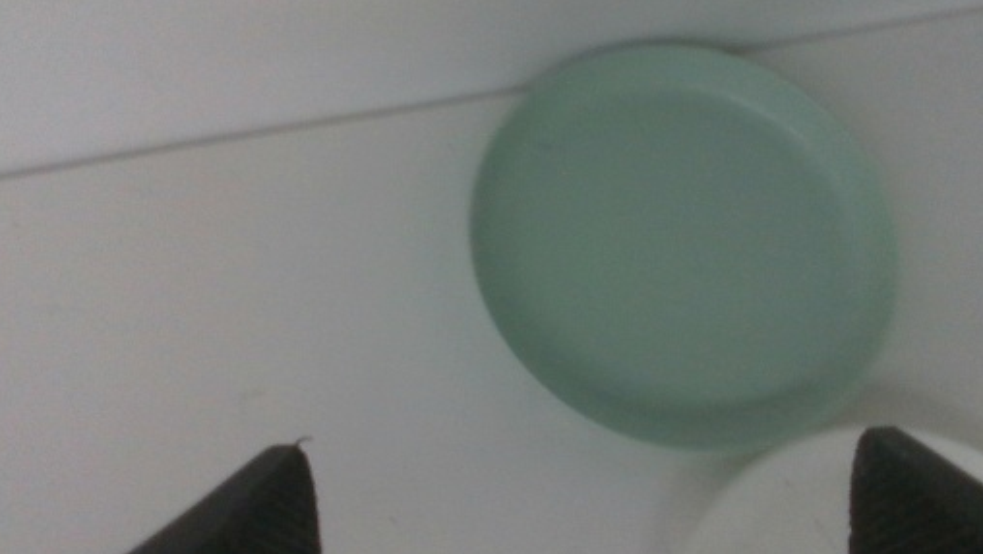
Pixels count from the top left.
- Is the gripper going to be short of the green bowl near (682, 241) even after moving 100 mm in the direction it points?
a) Yes
b) No
- a) Yes
- Does the green bowl near (682, 241) appear on the left or right relative to the tool tip?
a) left
b) right
- b) right
